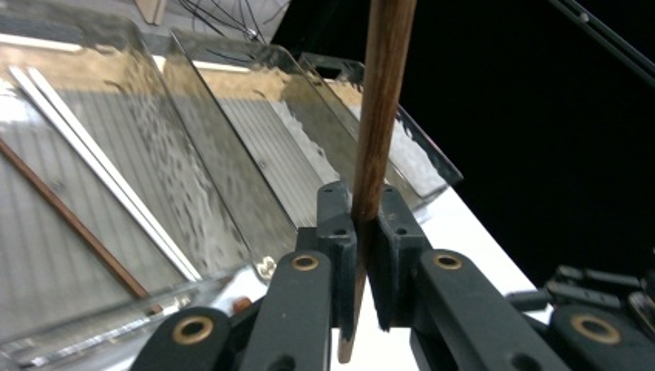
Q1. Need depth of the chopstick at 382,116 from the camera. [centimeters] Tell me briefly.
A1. Roughly 7.1 centimeters from the viewpoint.

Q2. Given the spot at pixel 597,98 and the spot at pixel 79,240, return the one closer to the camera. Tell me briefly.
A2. Closer: the spot at pixel 79,240

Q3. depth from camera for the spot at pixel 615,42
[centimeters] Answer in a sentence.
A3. It's roughly 92.1 centimeters from the lens.

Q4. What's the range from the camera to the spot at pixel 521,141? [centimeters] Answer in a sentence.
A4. Its depth is about 110.2 centimeters.

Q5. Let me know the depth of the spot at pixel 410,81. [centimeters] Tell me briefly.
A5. Roughly 130.2 centimeters from the viewpoint.

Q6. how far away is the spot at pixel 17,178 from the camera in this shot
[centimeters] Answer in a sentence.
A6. It's roughly 23.9 centimeters from the lens.

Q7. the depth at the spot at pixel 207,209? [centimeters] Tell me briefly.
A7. Around 25.0 centimeters.

